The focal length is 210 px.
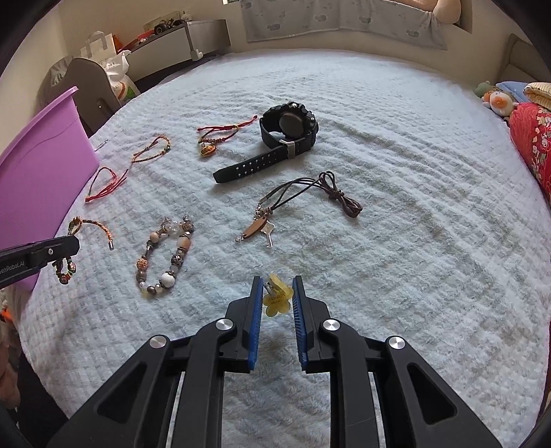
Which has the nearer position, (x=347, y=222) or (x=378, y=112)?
(x=347, y=222)

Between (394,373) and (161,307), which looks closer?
(394,373)

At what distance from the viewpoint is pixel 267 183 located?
0.207 m

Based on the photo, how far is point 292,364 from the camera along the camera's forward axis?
111 mm

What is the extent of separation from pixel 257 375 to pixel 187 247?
116 millimetres

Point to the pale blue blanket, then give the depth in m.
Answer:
(397,241), 0.154 m

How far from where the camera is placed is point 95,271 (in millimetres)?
166

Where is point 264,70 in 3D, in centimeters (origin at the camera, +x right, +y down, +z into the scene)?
(-3.4, -47.7, 53.6)

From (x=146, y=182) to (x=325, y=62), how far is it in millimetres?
695

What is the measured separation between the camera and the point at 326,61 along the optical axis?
582mm

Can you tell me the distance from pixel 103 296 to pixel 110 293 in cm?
1.1

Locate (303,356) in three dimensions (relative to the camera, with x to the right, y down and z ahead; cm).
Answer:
(1.0, 4.6, 6.4)

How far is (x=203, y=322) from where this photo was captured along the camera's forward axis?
0.132 metres

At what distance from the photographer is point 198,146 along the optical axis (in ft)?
0.906

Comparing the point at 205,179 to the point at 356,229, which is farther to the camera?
the point at 205,179

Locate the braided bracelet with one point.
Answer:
[95,224]

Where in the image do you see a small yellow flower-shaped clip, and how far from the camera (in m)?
(277, 299), 0.115 m

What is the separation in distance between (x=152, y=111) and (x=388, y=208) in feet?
1.898

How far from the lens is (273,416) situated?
90mm

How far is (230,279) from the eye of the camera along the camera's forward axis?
0.151 meters
